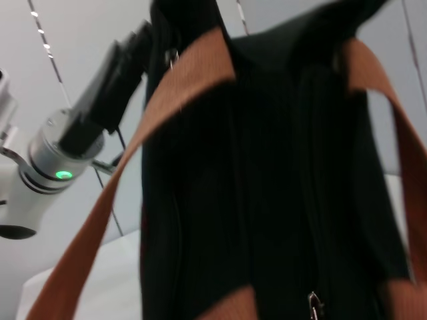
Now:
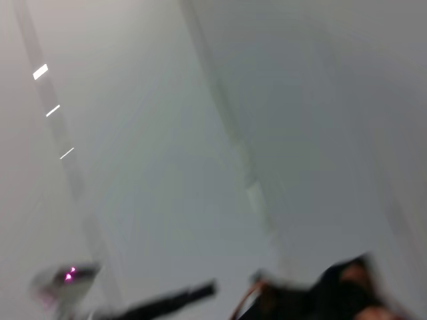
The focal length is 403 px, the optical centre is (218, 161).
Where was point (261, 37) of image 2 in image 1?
out of view
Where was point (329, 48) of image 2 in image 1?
out of view
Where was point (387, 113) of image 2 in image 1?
out of view
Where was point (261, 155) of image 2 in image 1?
out of view
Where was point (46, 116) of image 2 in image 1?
out of view
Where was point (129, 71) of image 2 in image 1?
out of view
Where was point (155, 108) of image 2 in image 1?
out of view
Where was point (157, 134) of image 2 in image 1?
out of view
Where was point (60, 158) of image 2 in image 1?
out of view
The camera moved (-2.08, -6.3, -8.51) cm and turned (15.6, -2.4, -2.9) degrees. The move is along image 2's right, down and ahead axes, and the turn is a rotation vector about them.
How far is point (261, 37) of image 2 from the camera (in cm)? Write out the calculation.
Match in image 1: out of view, so can't triangulate
Depth by eye ≈ 58.2 cm
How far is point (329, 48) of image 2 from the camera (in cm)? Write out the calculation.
Match in image 1: out of view, so can't triangulate
Depth by eye ≈ 55.6 cm
